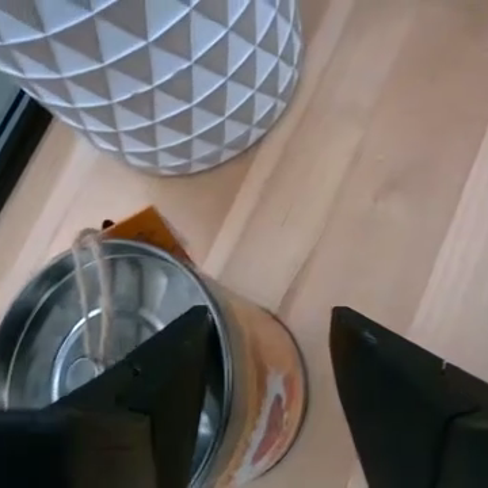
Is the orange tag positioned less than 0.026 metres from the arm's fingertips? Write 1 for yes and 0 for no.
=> 0
